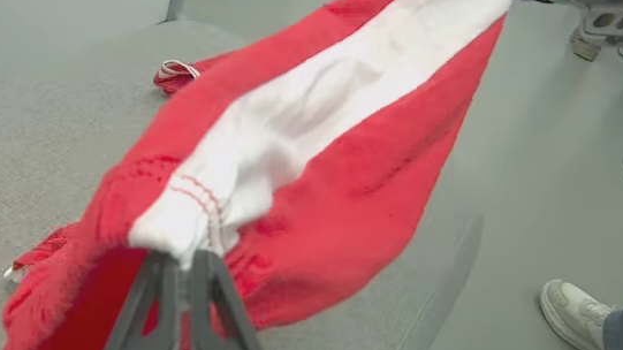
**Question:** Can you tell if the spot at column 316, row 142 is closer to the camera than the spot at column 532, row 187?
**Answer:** yep

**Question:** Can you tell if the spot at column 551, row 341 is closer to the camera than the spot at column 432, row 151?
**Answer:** nope

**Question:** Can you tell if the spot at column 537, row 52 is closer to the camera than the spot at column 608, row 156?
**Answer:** nope

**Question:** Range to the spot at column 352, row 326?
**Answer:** 0.482 meters

